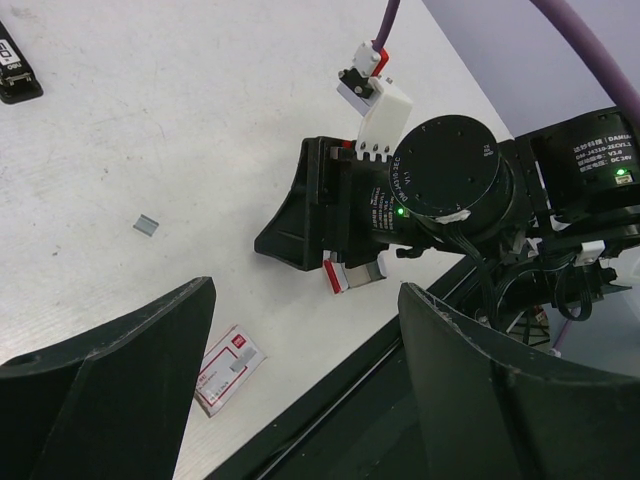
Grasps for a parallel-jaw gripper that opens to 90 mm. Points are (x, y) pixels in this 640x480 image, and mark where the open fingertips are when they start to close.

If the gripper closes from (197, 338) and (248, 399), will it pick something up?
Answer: Yes

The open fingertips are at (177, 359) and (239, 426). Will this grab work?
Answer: Yes

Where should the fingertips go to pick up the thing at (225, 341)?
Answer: [[198, 344], [247, 394]]

